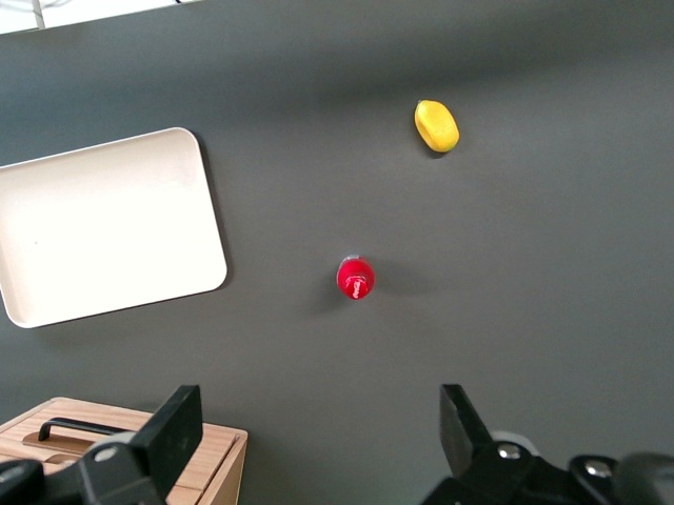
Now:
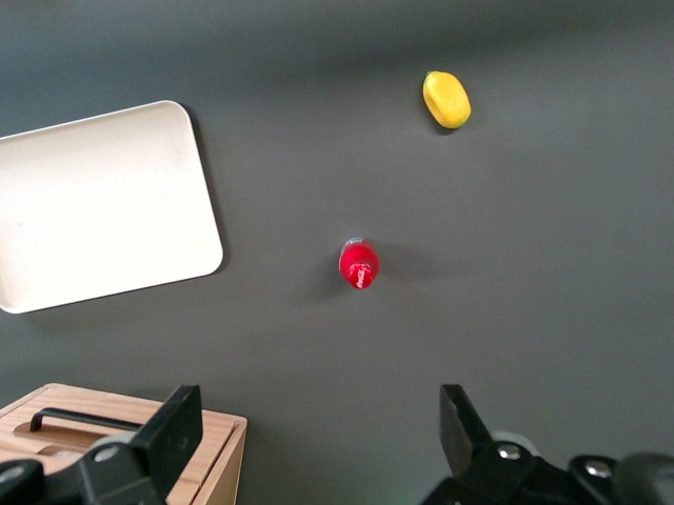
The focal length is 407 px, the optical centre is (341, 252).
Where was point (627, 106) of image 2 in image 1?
[604, 132]
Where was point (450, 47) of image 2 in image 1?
[438, 79]
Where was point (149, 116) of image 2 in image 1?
[159, 141]
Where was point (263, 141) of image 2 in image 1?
[266, 164]
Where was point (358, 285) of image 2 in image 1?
[354, 296]
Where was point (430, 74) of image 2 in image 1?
[420, 102]
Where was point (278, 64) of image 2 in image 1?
[280, 94]
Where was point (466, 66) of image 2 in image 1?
[453, 96]
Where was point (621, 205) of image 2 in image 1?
[603, 223]
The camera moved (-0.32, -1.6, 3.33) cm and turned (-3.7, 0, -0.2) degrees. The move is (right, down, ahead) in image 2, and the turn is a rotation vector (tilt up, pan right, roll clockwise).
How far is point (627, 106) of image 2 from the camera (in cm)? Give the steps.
Match in image 1: (604, 132)
Lens distortion: small
With the camera's turn undone = (604, 132) rotated by (3.7, 0, 0.2) degrees = (610, 104)
Shift in x = 610 - 627 = -17 px
Pixels from centre = 610 - 341 = 269 px
Depth = (focal length · move right - pixels from centre · move ahead) / shift = (407 · (-0.32) - 269 · 3.33) / (-17) = (-130.24 - 895.77) / (-17) = -1026.01 / (-17) = 60.4 cm
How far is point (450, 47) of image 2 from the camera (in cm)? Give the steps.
Match in image 1: (438, 79)
Lens distortion: small
With the camera's turn undone = (438, 79) rotated by (3.7, 0, 0.2) degrees = (442, 47)
Shift in x = 442 - 450 = -8 px, too small to triangulate
Depth by eye ≈ 59.1 cm
